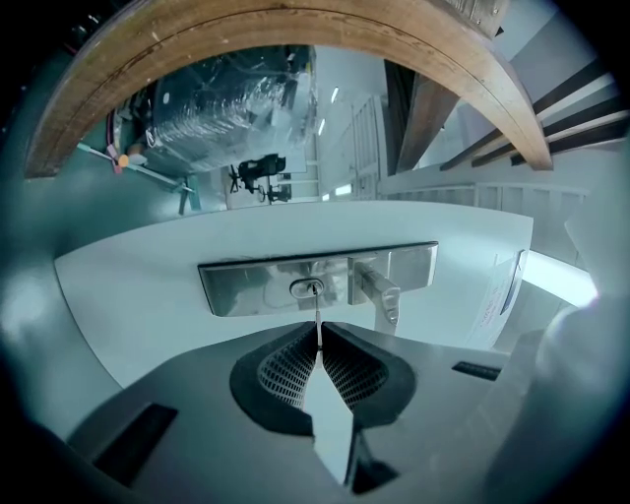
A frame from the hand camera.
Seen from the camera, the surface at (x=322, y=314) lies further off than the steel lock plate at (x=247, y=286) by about 24 millimeters.
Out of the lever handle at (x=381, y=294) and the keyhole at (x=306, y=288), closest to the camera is the lever handle.
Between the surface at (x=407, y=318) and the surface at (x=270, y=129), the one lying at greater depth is the surface at (x=270, y=129).
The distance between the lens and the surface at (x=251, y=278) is 153 millimeters.
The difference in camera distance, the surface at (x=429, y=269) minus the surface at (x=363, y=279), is 30 millimeters.
